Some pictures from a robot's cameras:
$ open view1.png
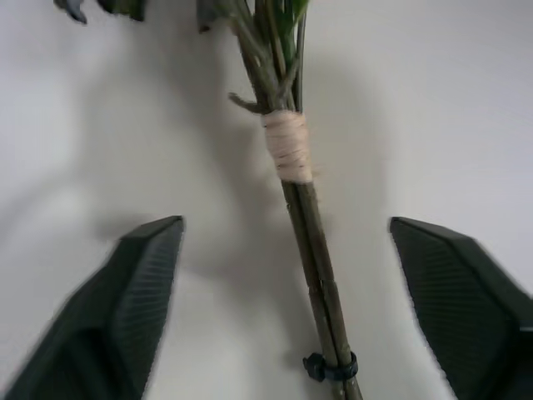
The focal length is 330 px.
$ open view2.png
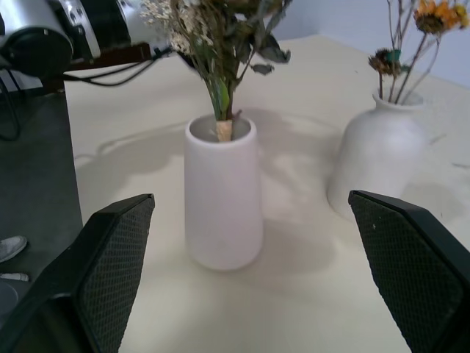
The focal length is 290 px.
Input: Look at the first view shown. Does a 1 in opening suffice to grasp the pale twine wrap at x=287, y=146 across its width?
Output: Yes.
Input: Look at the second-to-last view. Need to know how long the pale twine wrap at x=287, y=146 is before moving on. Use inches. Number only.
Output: 0.9
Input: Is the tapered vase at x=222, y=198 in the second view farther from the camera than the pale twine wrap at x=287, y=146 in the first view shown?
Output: Yes.
